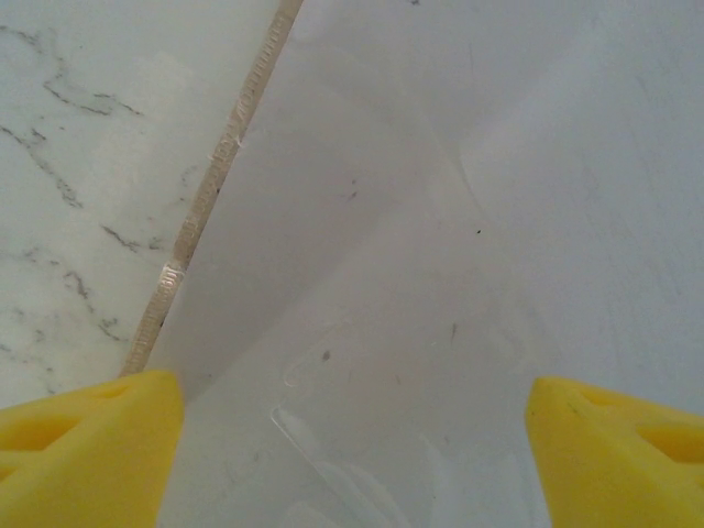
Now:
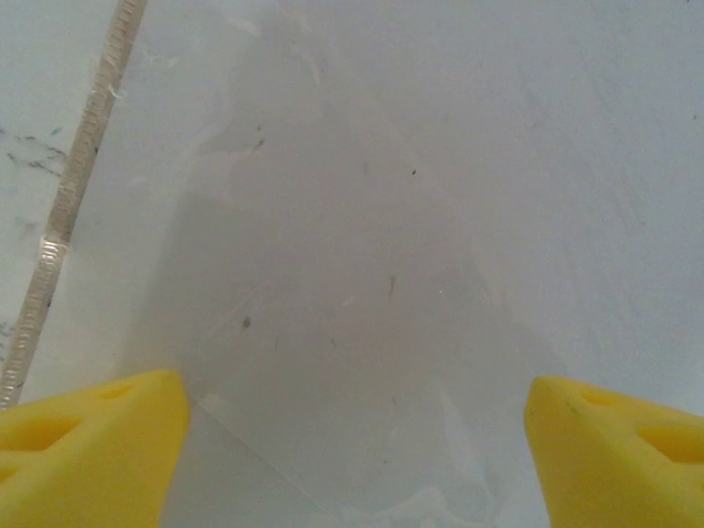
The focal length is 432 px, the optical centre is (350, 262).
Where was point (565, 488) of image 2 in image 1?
on the gripper
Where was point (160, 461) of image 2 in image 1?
on the gripper
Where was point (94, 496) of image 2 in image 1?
on the gripper
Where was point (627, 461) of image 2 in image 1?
on the gripper
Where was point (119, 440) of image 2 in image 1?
on the gripper
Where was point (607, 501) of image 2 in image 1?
on the gripper
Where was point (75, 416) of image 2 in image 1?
on the gripper
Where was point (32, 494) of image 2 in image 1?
on the gripper
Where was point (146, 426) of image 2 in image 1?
on the gripper
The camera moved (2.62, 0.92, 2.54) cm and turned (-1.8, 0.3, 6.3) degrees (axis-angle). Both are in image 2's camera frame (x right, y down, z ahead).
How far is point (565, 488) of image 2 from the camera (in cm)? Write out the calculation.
Match in image 1: it moves with the camera, so can't triangulate
Depth by eye: about 7.9 cm
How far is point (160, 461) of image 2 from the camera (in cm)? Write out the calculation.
Match in image 1: it moves with the camera, so can't triangulate
Depth by eye: about 8.6 cm
